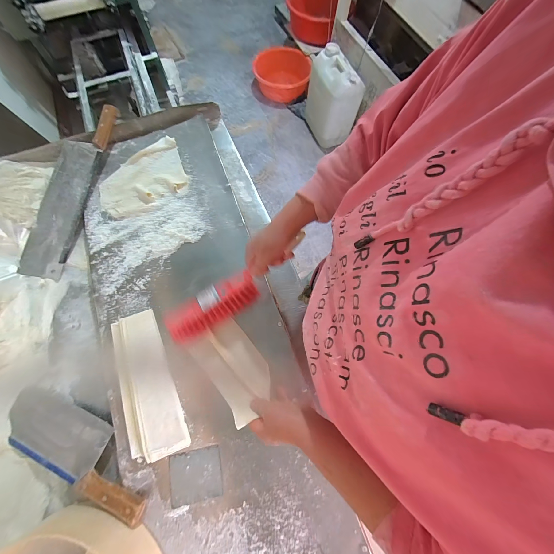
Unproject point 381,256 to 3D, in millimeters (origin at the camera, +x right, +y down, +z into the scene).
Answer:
(90, -18, 211)

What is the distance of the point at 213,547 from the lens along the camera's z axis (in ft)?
1.263

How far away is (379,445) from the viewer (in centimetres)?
20.7

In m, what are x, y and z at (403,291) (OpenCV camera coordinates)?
(0.095, 0.011, 0.185)

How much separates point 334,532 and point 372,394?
1.180ft

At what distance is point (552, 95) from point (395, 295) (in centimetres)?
14.0

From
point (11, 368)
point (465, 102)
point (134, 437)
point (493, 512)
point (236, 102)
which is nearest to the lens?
point (493, 512)

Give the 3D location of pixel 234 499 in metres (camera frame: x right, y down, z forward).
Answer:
(-0.069, 0.364, 0.402)

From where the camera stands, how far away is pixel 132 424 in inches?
17.17

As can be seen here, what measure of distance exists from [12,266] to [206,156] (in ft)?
1.638

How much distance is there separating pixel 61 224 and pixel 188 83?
208.7 cm

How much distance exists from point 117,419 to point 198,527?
0.221 meters

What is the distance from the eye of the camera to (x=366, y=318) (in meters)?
0.214

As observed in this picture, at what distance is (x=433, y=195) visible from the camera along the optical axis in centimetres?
16.9

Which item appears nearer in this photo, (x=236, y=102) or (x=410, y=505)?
(x=410, y=505)

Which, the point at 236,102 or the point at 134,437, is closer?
the point at 134,437

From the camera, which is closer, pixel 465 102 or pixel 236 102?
pixel 465 102

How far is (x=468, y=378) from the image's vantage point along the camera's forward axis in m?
0.144

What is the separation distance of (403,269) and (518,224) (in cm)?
7.9

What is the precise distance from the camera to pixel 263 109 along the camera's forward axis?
2.051 meters

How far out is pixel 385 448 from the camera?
20.0cm

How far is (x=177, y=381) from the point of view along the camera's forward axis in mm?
463

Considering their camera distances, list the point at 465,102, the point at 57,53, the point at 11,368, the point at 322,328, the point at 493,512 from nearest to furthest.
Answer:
the point at 493,512 < the point at 465,102 < the point at 322,328 < the point at 11,368 < the point at 57,53
